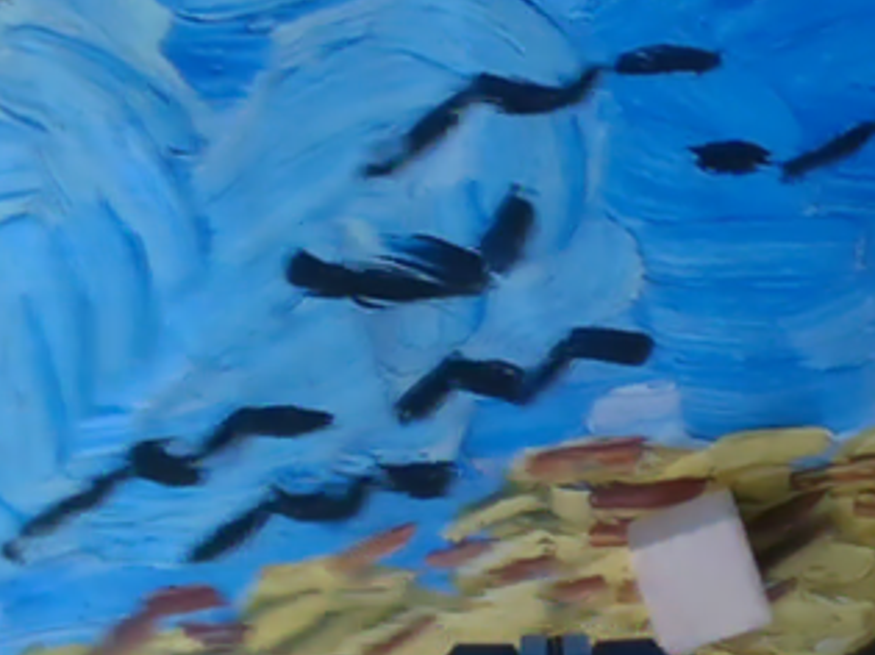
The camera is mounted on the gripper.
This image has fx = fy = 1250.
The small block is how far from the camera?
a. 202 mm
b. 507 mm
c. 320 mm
c
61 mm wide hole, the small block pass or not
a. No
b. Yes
b
